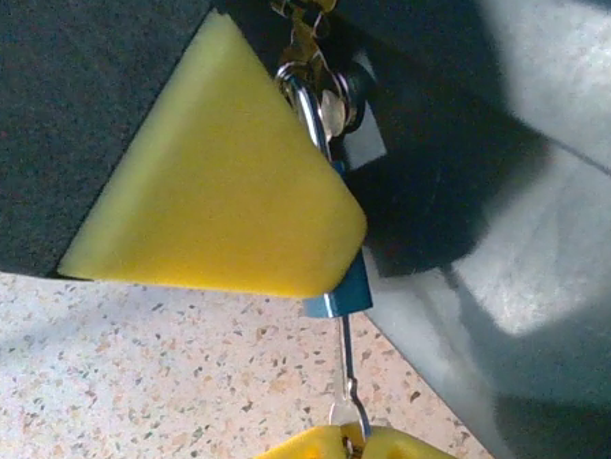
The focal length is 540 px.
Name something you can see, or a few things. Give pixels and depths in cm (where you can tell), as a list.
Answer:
- padlock [343, 290]: 8.4 cm
- key [346, 364]

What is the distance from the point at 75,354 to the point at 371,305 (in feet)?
0.517

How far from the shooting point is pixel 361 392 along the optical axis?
0.513 ft

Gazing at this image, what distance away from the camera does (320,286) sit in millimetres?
80

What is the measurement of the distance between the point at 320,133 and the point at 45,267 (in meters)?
0.045

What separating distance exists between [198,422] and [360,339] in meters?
0.058

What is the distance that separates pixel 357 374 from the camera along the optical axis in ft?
0.524

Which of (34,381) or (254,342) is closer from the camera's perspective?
(254,342)

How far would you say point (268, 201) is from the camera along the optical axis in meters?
0.069

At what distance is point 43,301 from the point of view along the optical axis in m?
0.229

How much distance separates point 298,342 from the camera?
0.571ft

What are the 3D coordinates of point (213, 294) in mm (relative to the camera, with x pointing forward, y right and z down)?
(199, -33, 24)

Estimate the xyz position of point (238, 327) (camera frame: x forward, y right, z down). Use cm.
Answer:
(18.6, -2.3, 3.4)

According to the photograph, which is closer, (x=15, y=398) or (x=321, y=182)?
(x=321, y=182)

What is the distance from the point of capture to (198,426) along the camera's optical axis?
0.169 metres

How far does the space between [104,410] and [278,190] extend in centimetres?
14.9

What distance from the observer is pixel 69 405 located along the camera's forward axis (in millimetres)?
192
